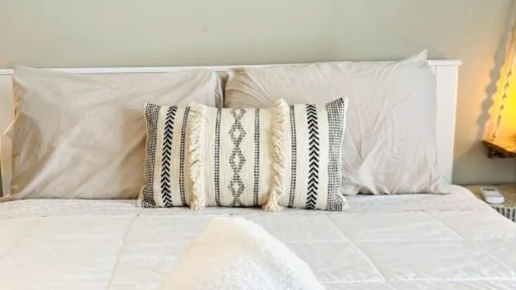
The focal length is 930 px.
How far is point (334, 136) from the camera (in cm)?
282.2
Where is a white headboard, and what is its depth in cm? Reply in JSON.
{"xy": [439, 68], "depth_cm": 323.7}
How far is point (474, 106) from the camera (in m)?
3.344
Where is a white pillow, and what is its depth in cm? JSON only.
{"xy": [371, 117], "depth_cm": 297.3}
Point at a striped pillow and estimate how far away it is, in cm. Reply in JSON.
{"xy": [244, 157], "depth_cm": 279.3}
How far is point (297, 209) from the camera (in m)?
2.832
